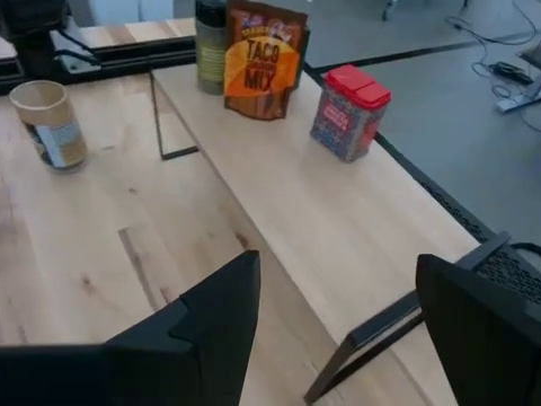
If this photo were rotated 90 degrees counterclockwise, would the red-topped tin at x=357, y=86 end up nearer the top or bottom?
Top.
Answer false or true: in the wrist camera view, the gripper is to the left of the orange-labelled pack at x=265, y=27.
False.
